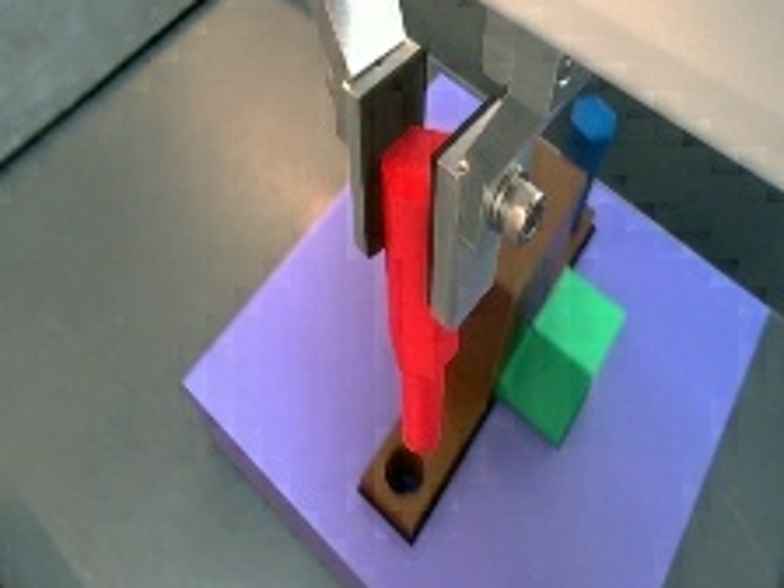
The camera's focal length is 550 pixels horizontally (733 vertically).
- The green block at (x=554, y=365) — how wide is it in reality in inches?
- Around 1.3 inches across.
